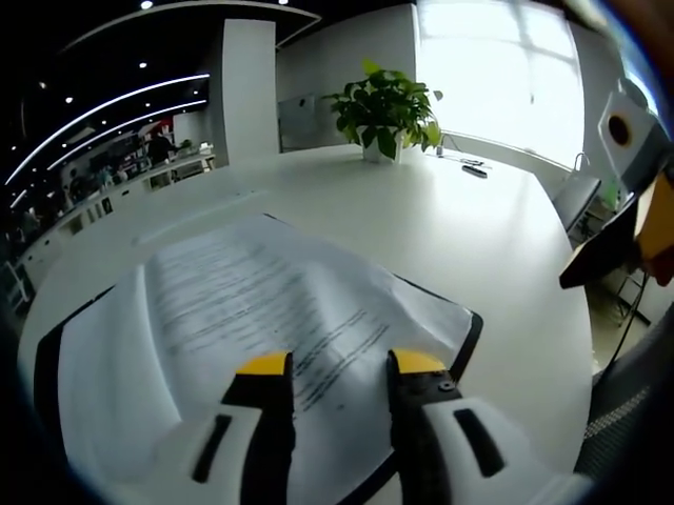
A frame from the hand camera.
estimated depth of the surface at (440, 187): 0.449 meters
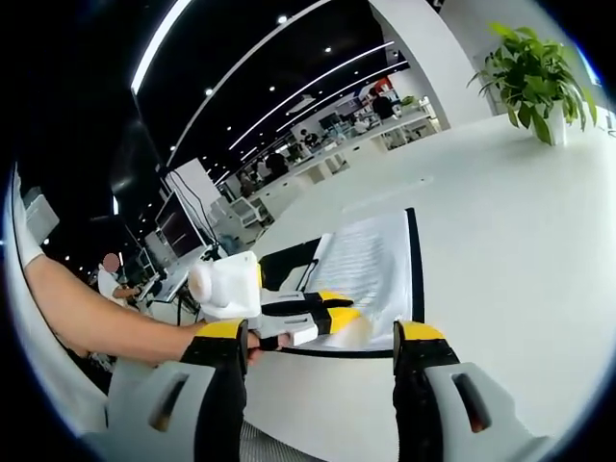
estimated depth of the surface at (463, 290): 0.188 meters
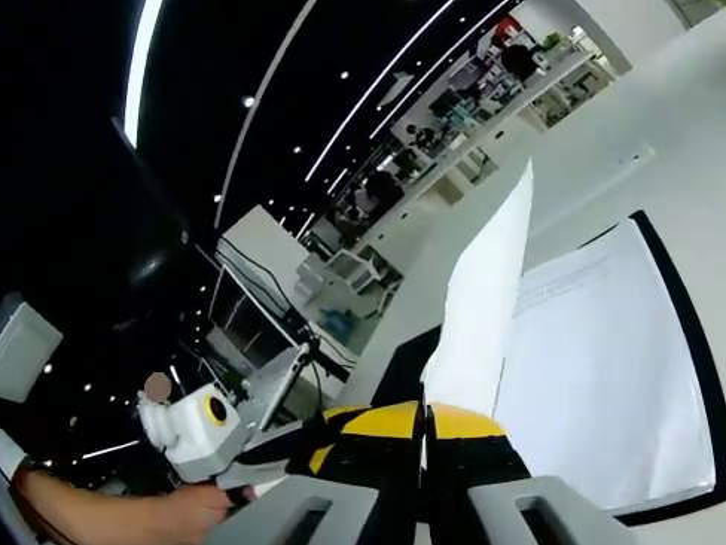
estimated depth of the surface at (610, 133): 0.431 meters
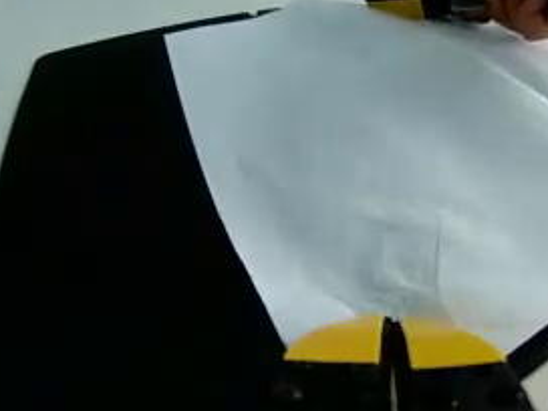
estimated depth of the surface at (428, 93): 0.212 meters
